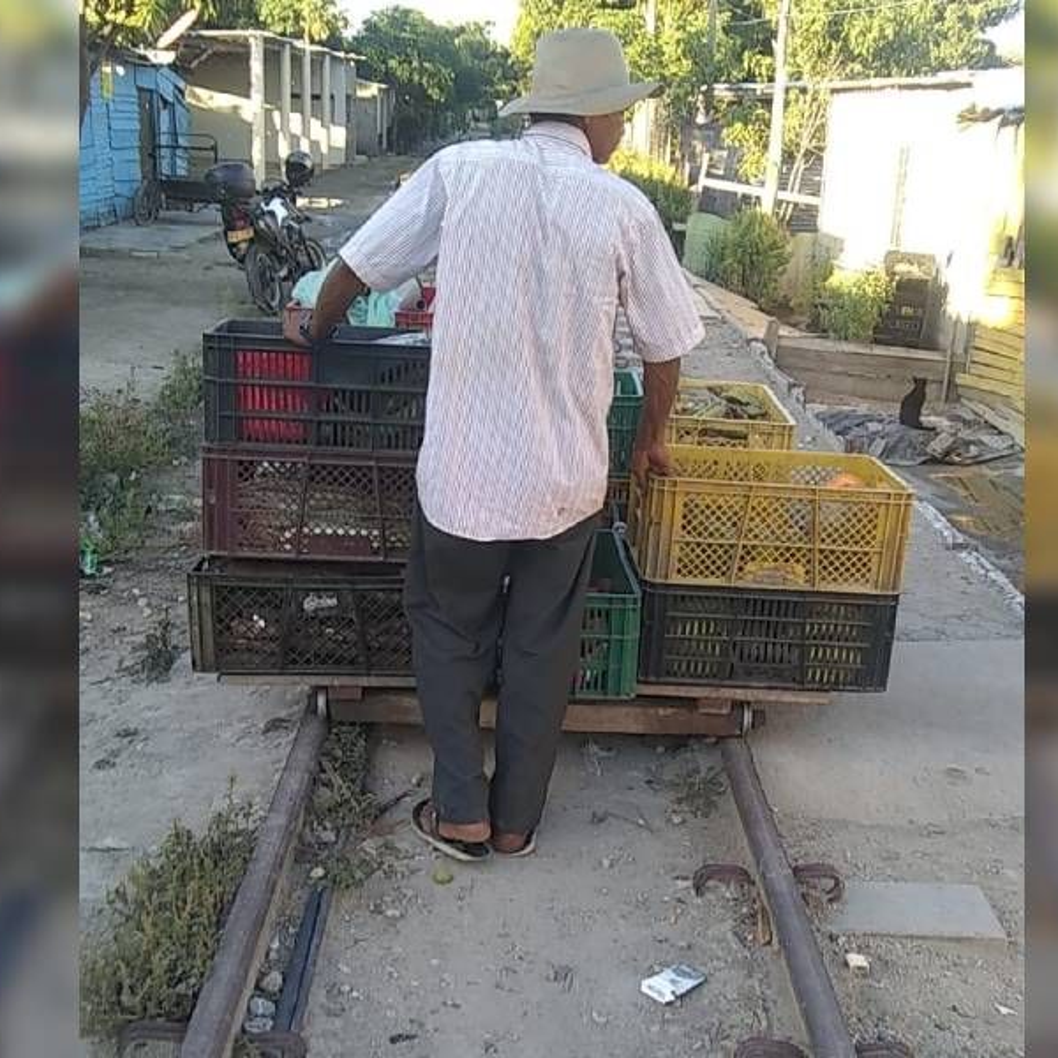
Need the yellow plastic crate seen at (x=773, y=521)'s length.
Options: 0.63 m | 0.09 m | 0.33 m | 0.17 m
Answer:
0.63 m
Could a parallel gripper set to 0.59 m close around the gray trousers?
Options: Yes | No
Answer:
Yes
